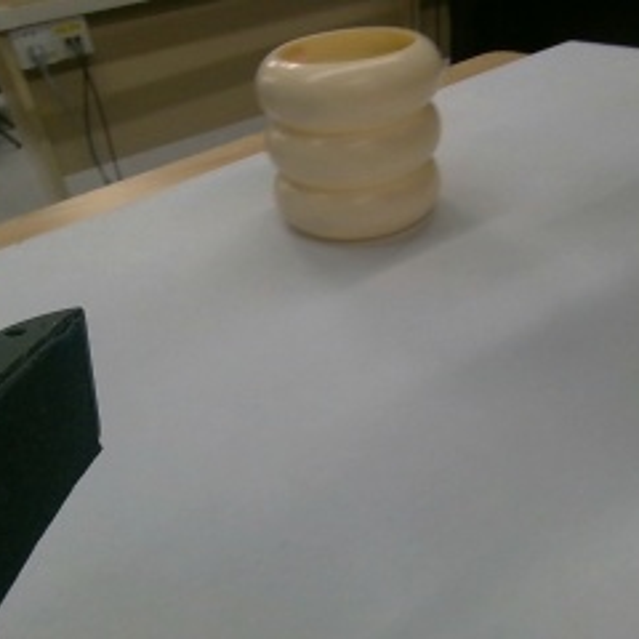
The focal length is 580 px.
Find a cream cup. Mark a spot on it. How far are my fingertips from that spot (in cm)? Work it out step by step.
Where the fingertips would meet: at (368, 330), depth ≈ 11.2 cm
Cream cup: at (352, 137), depth ≈ 30.2 cm
Ahead = object depth − fingertip depth = 30.2 − 11.2 = 19.0 cm
Right of the fingertips ≈ 0.9 cm
Down from the fingertips ≈ -9.8 cm
Straight-line distance = √(ahead² + right² + down²) = √(19.0² + 0.9² + (-9.8)²) = 21.4 cm
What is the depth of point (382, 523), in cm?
19.4
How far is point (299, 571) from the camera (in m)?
0.183
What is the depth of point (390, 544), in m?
0.187
